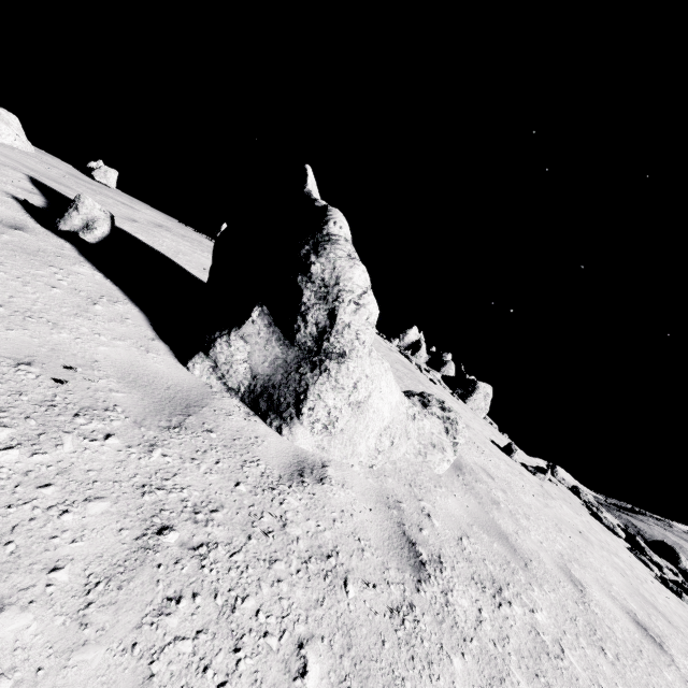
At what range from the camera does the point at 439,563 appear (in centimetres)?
288

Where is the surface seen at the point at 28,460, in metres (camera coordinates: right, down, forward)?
(-1.48, 0.55, 1.62)

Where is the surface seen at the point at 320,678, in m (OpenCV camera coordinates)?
(-0.10, 1.47, 1.51)

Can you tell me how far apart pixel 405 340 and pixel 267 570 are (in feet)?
97.5

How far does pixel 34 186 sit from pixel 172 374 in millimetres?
5255

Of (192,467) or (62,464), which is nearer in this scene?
(62,464)

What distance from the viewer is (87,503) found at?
160 centimetres

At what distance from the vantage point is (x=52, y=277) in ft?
11.0

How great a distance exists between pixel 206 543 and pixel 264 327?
2.09 m

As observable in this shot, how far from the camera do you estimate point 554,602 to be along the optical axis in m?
3.51

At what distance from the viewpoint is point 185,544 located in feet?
5.58

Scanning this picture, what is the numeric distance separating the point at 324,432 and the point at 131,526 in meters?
1.96

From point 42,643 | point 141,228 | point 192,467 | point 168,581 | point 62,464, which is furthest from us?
point 141,228

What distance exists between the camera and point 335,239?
353 cm

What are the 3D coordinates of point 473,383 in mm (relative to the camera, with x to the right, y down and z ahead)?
(10420, 3156, 27672)

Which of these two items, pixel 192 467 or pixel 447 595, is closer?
pixel 192 467

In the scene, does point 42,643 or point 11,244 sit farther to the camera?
point 11,244

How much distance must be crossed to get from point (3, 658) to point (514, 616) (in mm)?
3268

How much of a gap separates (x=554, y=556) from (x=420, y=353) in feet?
86.0

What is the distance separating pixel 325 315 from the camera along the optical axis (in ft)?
11.1

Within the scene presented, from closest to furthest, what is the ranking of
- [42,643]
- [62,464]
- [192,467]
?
1. [42,643]
2. [62,464]
3. [192,467]

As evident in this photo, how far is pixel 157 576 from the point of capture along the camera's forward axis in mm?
1490

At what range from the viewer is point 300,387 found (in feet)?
11.0
